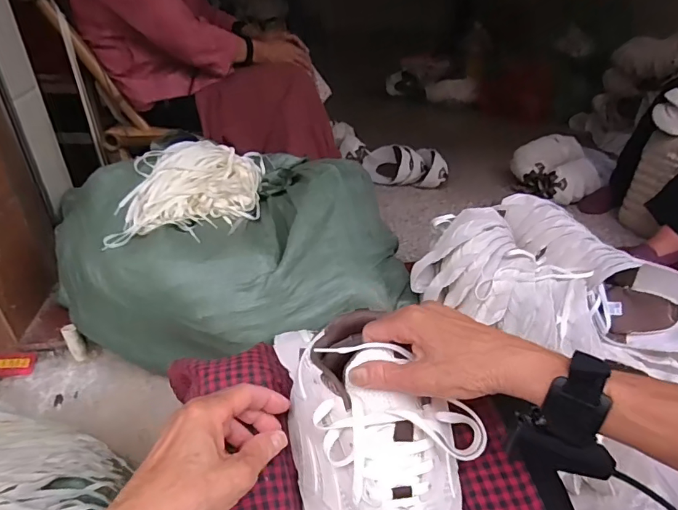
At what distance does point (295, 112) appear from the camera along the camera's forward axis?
4.268 ft

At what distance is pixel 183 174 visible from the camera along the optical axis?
93.4 cm

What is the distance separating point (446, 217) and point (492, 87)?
1.76 meters

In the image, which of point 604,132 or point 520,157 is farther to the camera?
point 604,132

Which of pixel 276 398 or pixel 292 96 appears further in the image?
pixel 292 96

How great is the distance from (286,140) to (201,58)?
0.28 m

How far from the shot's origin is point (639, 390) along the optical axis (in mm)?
268

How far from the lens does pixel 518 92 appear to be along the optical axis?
217.5 cm

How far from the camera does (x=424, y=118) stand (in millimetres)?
2458

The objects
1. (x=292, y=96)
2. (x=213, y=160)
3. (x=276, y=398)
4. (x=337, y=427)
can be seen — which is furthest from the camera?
(x=292, y=96)

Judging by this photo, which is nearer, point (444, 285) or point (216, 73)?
point (444, 285)

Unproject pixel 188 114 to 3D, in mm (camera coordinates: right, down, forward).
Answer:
(-395, -366, 1283)

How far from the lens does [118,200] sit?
92.3 cm

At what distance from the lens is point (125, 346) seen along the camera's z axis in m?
0.87

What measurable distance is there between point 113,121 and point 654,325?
1411 millimetres

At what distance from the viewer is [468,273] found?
2.750ft

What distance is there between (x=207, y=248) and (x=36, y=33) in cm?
79.0

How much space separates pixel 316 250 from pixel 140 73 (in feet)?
2.42

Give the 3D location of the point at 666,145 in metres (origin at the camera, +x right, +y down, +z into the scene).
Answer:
(0.885, -0.292, 1.233)

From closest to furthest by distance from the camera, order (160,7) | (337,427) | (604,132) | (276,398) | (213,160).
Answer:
(337,427) < (276,398) < (213,160) < (160,7) < (604,132)

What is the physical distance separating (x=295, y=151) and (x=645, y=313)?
0.93 meters

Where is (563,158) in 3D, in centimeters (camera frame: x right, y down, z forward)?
(74.9, -31.7, 153.9)

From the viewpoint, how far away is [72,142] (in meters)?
1.30
